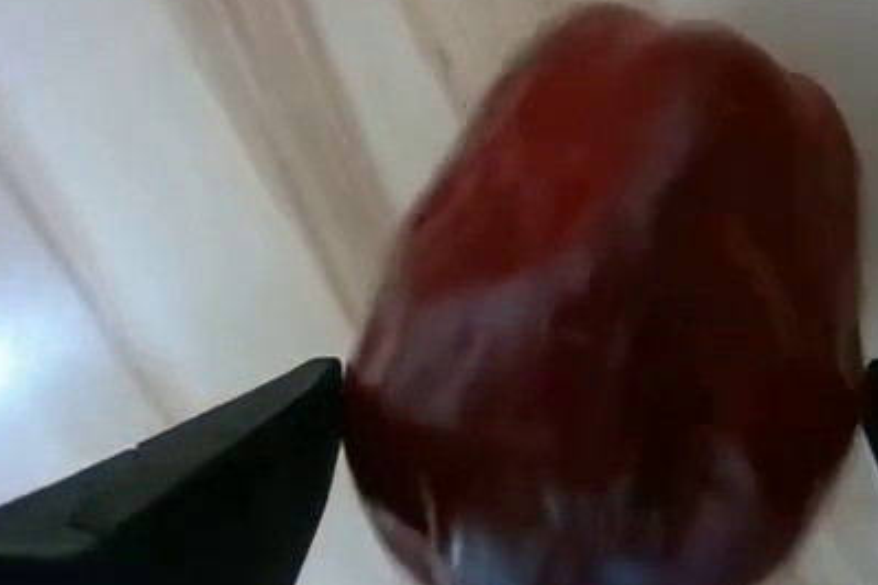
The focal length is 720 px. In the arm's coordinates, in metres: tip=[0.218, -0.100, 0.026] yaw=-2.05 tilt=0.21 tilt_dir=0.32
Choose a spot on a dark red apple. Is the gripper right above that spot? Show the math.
Dark red apple: pixel (601, 302)
Where the gripper would land: (608, 389)
Offset right in the picture ≈ 0.001 m
Offset up in the picture ≈ 0.021 m
Picture right, in the arm's axes = (cos(yaw), sin(yaw)) = (cos(-2.05), sin(-2.05)) = (-0.461, -0.887)
Picture up, in the arm's axes = (-sin(yaw), cos(yaw)) = (0.887, -0.461)
Move = offset right × picture right + offset up × picture up = 0.001 × (-0.461, -0.887) + 0.021 × (0.887, -0.461) = (0.018, -0.011) m
Target = tip + move = (0.218, -0.100) + (0.018, -0.011) = (0.236, -0.111) m
Distance to move = √(0.018² + (-0.011)²) = 0.021 m
Lined up (within 0.02 m)? 0.021 ≥ 0.02, so no
